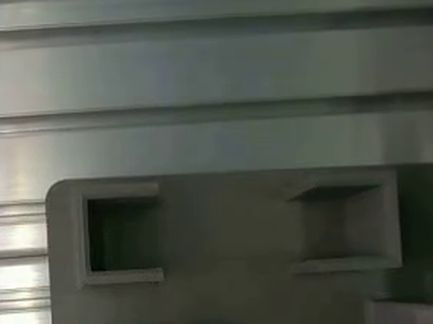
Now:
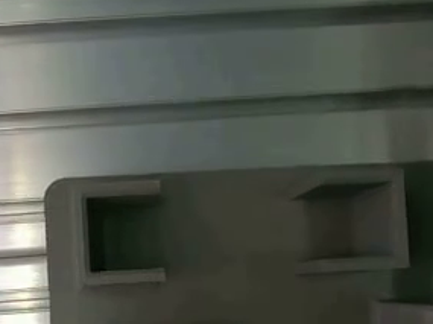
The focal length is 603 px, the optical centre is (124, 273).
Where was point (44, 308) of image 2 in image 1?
[45, 307]
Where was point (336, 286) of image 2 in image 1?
[331, 286]
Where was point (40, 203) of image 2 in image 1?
[41, 204]
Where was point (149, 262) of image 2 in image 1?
[148, 262]
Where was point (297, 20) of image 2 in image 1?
[293, 25]
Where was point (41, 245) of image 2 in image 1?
[42, 246]
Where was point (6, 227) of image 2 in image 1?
[8, 228]
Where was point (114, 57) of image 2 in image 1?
[114, 61]
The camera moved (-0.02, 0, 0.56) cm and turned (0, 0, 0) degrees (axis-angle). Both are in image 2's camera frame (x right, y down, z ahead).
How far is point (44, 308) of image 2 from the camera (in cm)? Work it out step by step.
In image 1: (45, 307)
Lens distortion: small
Corrected for the turn = (45, 307) rotated by (0, 0, 0) degrees = (45, 307)
Disparity in x = 45 - 44 = 1 px, too small to triangulate
Depth ≈ 26.7 cm
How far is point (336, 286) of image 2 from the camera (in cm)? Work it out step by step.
In image 1: (331, 286)
Lens distortion: small
Corrected for the turn = (331, 286) rotated by (0, 0, 0) degrees = (331, 286)
Disparity in x = 331 - 336 = -5 px, too small to triangulate
Depth ≈ 26.5 cm
